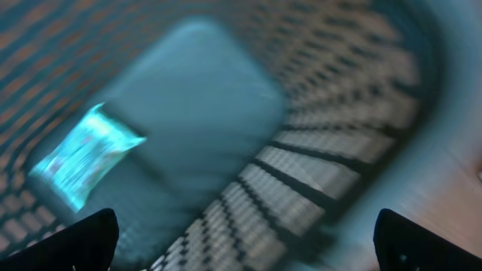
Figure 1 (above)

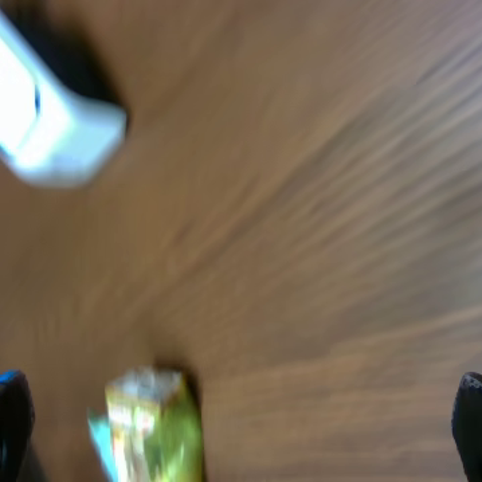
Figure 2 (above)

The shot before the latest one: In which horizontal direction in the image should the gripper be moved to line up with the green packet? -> left
